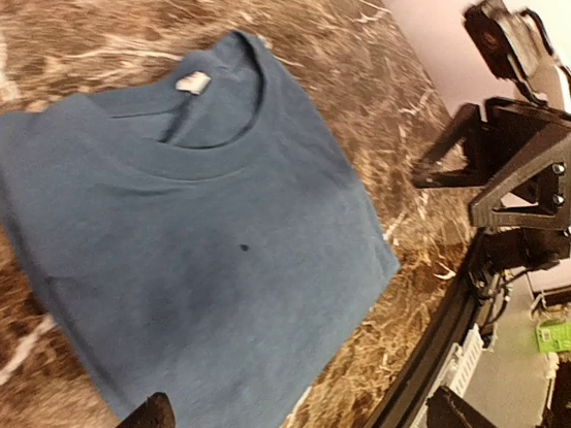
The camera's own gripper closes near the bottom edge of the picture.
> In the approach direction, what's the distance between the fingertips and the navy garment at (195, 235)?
0.113 metres
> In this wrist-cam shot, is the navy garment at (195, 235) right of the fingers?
no
